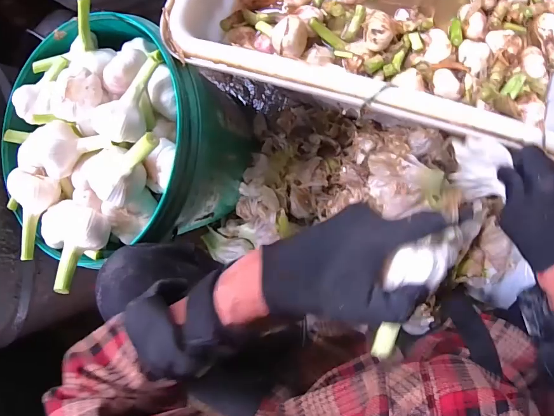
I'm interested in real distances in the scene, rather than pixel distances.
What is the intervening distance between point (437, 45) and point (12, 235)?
0.612 meters

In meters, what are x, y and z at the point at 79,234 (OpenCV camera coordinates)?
(-0.211, 0.034, 0.379)

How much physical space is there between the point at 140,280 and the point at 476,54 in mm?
444

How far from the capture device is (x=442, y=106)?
33.3 cm

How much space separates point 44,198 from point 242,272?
0.984 ft

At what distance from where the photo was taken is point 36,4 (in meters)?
0.931

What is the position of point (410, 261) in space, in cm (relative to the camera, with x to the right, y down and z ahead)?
(8.9, 3.8, 25.2)

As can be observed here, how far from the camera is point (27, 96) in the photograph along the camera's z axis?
1.380 ft

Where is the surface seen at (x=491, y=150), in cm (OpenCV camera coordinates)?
(19.6, -4.9, 31.8)

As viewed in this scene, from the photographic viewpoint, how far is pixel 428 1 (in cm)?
41.7

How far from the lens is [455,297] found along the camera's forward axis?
431 mm

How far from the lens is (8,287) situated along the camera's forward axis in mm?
472

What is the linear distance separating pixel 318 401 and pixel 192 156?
0.880 ft

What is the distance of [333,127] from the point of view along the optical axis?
0.592 meters

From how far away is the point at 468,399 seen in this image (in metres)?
0.221

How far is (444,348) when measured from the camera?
0.375 meters
